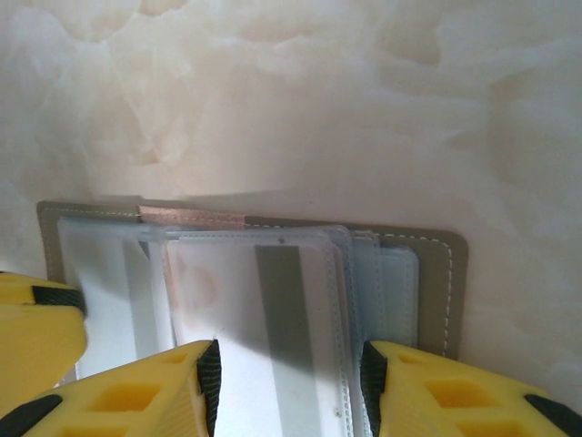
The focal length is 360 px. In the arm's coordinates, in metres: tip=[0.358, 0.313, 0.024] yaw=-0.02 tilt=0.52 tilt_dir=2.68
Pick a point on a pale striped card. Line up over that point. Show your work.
Pale striped card: at (282, 309)
Spot straight below the gripper: (299, 350)
Offset right in the image ≈ -0.005 m
Offset up in the image ≈ 0.011 m
Image right, in the arm's axes = (cos(yaw), sin(yaw)) = (cos(-0.02), sin(-0.02)) = (1.000, -0.020)
Image up, in the arm's axes = (-sin(yaw), cos(yaw)) = (0.020, 1.000)
Move = offset right * image right + offset up * image up = -0.005 * (1.000, -0.020) + 0.011 * (0.020, 1.000) = (-0.005, 0.011) m
Goal = tip + move = (0.358, 0.313) + (-0.005, 0.011) = (0.353, 0.324) m
Distance to move = sqrt((-0.005)^2 + 0.011^2) = 0.012 m
Lined up to begin with (within 0.02 m)? 0.012 < 0.02, so yes
